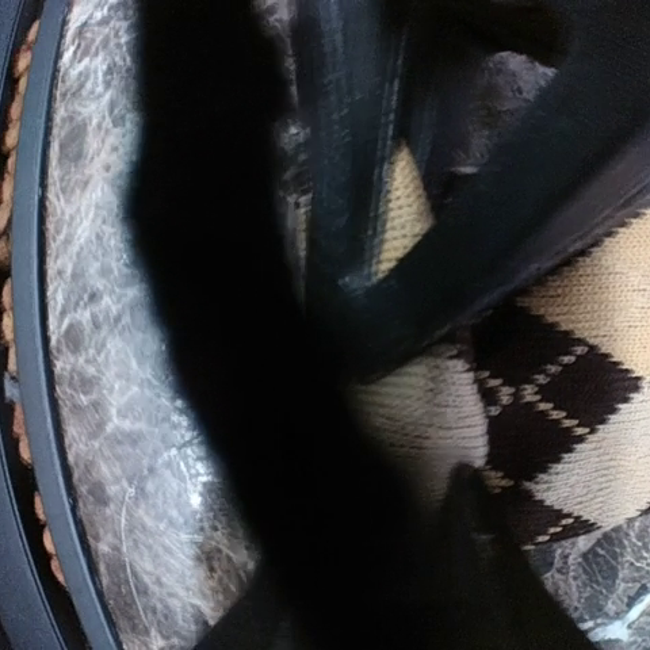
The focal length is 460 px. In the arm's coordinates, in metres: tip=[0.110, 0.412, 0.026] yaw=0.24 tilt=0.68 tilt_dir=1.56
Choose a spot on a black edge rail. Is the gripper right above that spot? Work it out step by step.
Black edge rail: pixel (29, 280)
Where the gripper would land: (383, 472)
Offset right in the picture ≈ -0.083 m
Offset up in the picture ≈ 0.041 m
Picture right, in the arm's axes = (cos(yaw), sin(yaw)) = (cos(0.24), sin(0.24)) = (0.971, 0.238)
Picture up, in the arm's axes = (-sin(yaw), cos(yaw)) = (-0.238, 0.971)
Move = offset right × picture right + offset up × picture up = -0.083 × (0.971, 0.238) + 0.041 × (-0.238, 0.971) = (-0.090, 0.020) m
Target = tip + move = (0.110, 0.412) + (-0.090, 0.020) = (0.020, 0.432) m
Length of the move = √((-0.090)² + 0.020²) = 0.092 m
Lined up (within 0.02 m)? 0.092 ≥ 0.02, so no
